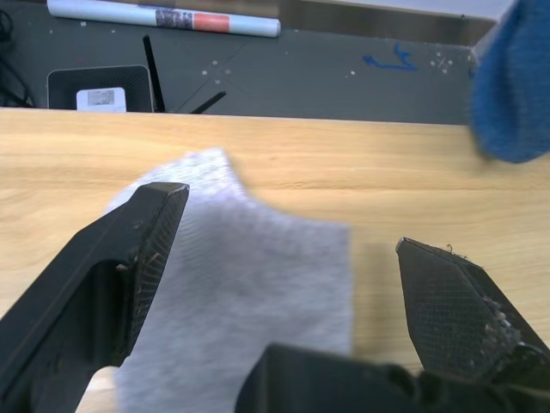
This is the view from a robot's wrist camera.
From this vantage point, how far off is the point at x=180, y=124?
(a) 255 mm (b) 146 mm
b
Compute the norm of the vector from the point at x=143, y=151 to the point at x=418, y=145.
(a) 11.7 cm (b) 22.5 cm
a
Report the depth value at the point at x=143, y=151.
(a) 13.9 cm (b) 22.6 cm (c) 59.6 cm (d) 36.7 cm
a
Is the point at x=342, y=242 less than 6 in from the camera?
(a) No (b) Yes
b
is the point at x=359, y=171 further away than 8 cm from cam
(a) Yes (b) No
a
